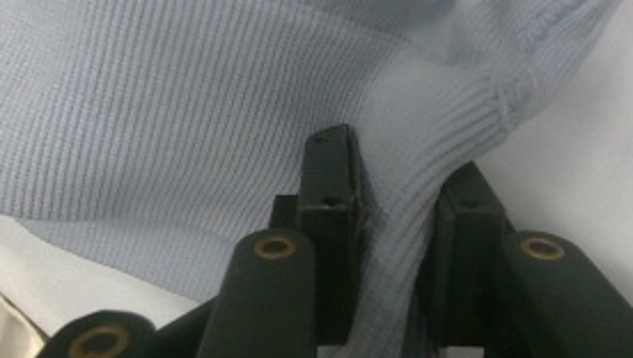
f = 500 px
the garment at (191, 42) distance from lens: 9 cm
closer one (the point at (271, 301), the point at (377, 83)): the point at (271, 301)
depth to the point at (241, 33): 9 cm
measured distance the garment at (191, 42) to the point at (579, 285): 7 cm
